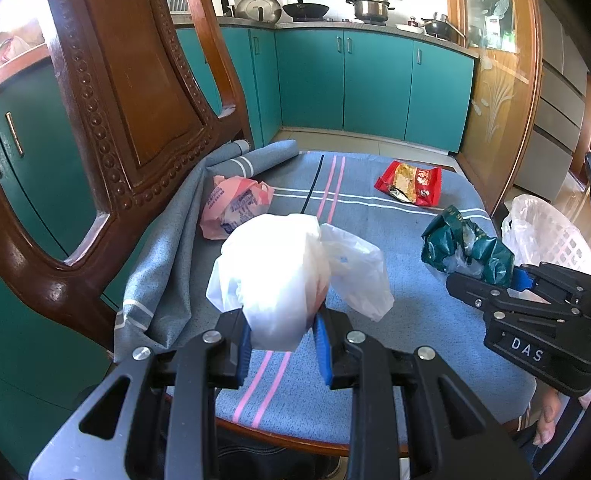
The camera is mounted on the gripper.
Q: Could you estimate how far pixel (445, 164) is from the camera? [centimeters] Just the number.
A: 123.4
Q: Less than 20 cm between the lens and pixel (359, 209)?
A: No
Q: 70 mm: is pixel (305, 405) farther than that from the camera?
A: Yes
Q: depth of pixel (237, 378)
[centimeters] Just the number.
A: 6.3
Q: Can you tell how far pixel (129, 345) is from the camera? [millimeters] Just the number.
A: 127
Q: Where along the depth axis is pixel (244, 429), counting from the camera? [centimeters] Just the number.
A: 12.2
